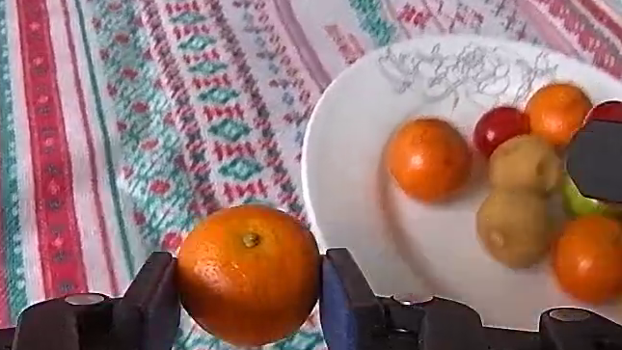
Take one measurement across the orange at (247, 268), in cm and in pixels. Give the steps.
Real span ≈ 2.9 cm
Edge pixels: (247, 205), (247, 346)
Span in pixels = 346 − 205 = 141 px
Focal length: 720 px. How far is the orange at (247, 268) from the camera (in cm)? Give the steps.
Depth = focal length × real span ÷ span in pixels = 720 × 2.9 ÷ 141 = 14.8 cm
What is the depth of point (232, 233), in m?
0.14
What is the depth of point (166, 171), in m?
0.26
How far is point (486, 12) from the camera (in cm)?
37.6
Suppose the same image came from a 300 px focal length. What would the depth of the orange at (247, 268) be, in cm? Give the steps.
Depth = focal length × real span ÷ span in pixels = 300 × 2.9 ÷ 141 = 6.2 cm
